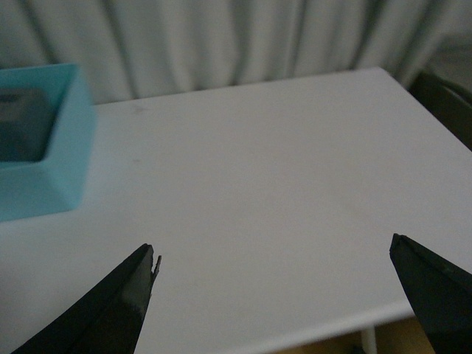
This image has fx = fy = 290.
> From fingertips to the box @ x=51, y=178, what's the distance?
It's 35.2 cm.
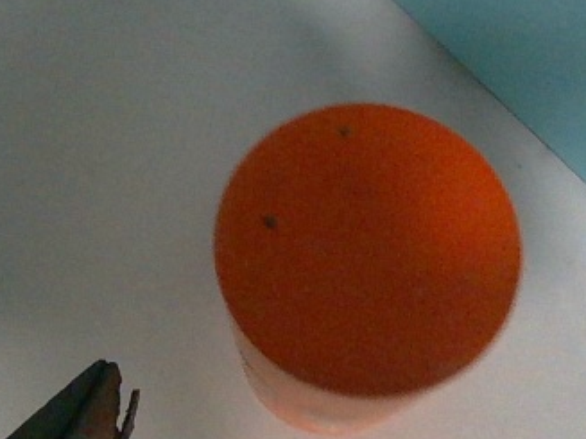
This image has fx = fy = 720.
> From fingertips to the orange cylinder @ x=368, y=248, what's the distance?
It's 1.7 cm.
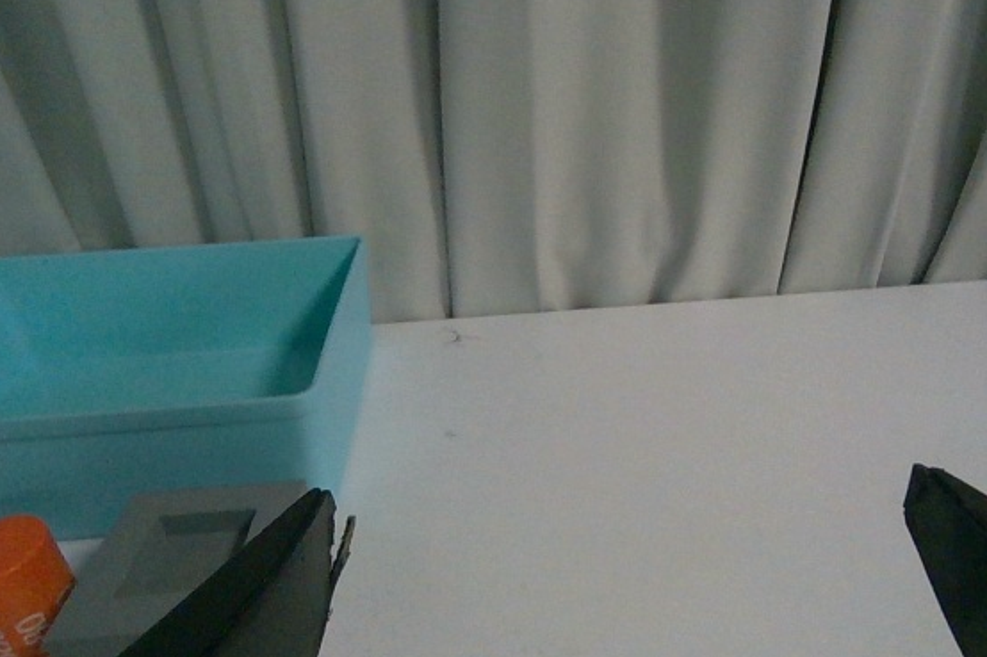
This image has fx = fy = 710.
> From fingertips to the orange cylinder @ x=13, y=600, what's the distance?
It's 36.5 cm.
